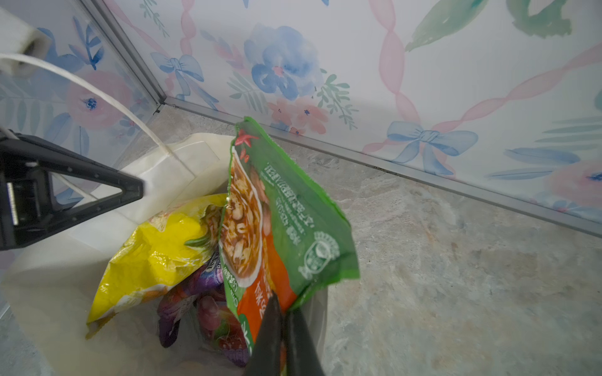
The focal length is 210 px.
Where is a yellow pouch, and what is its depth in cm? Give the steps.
Position in the image: (163, 251)
Endpoints: (131, 235), (172, 287)
Span in the image = √((172 − 131)² + (287 − 235)²) = 66 px
Real span ≈ 5.8 cm
Depth = focal length × real span / span in the image = 210 × 5.8 / 66 = 18.5 cm
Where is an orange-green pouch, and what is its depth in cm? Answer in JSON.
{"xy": [286, 221], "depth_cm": 8.9}
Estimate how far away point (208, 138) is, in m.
0.189
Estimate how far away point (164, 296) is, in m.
0.228
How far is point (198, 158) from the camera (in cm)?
20.7
